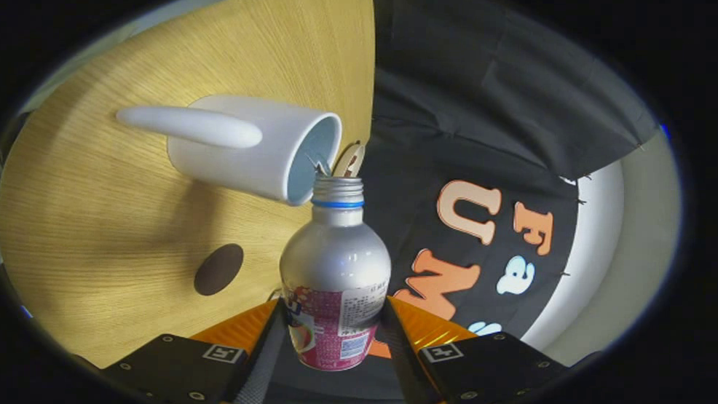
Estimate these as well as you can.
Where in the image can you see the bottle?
(335, 266)
